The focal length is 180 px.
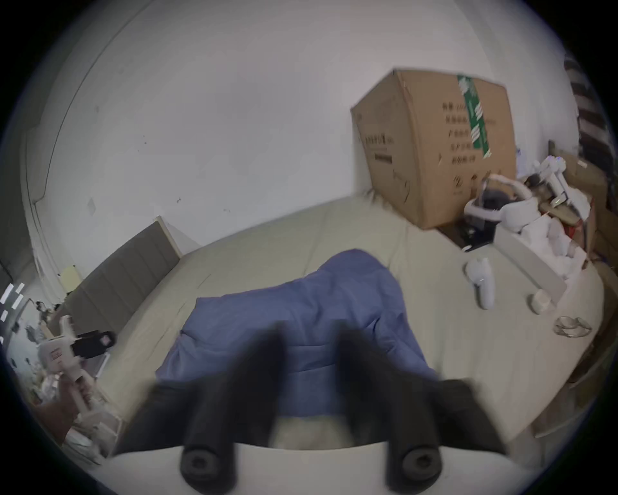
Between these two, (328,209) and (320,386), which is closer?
(320,386)

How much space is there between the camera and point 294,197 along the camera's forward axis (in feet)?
3.58

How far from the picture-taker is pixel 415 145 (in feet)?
1.32

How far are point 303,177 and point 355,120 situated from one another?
1.498ft

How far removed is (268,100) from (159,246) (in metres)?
1.22

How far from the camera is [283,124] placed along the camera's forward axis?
2.857ft

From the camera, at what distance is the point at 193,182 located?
101.9 cm

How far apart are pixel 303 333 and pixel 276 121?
103.3cm

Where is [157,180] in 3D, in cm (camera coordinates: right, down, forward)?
(-111.6, -49.3, 98.8)

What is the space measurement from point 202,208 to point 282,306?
1.04 m

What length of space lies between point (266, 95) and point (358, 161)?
665mm

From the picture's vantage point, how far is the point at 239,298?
1.728ft

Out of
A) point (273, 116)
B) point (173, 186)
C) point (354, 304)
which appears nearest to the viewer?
point (354, 304)

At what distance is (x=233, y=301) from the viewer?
0.52 meters

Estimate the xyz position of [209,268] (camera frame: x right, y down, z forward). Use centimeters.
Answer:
(-49.2, 10.5, 81.9)

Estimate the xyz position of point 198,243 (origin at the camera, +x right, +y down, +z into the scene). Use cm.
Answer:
(-85.6, -3.0, 124.8)

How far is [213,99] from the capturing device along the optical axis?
2.485ft

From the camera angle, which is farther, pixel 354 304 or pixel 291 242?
pixel 291 242

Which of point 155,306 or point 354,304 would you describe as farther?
point 155,306

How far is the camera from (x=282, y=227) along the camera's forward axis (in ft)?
3.11

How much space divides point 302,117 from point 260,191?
510mm

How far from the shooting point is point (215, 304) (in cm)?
53.7

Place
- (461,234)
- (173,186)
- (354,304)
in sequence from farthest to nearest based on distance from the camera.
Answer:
(173,186)
(461,234)
(354,304)
